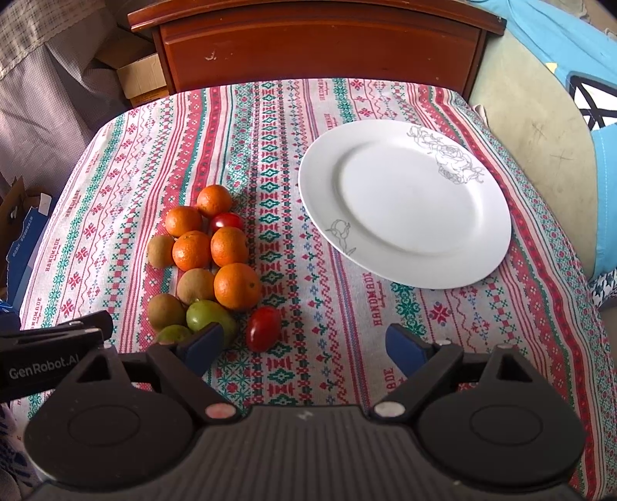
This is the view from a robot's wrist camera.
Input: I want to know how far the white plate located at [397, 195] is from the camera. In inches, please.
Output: 9.6 inches
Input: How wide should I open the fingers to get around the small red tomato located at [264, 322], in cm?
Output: 2.1 centimetres
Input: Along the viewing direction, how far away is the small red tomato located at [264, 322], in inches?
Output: 6.8 inches
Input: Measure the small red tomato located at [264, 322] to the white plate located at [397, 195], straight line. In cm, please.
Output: 16.0 centimetres
